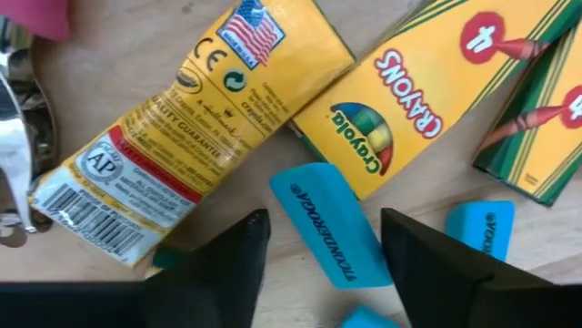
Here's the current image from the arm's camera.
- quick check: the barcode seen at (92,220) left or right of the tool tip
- left
